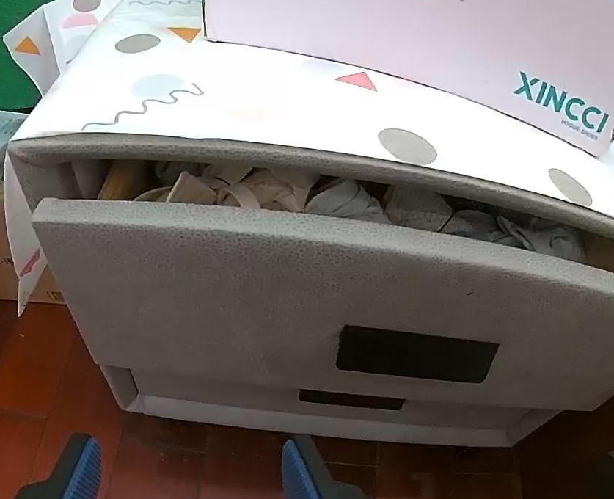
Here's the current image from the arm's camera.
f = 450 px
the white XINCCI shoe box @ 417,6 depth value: 24 centimetres
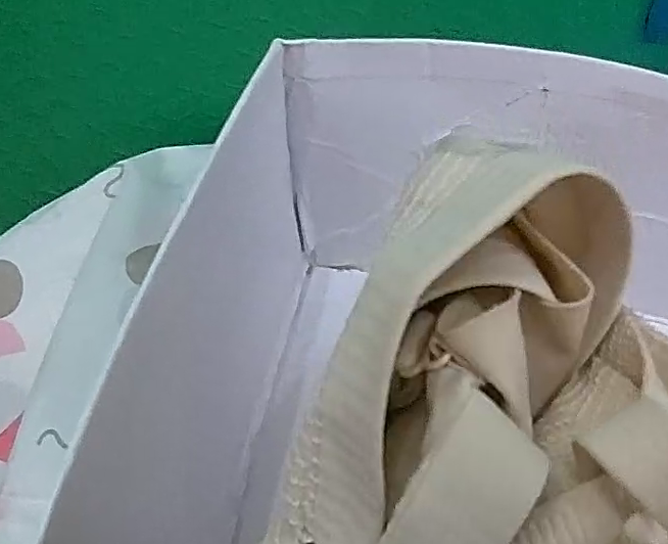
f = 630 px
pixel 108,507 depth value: 11 centimetres
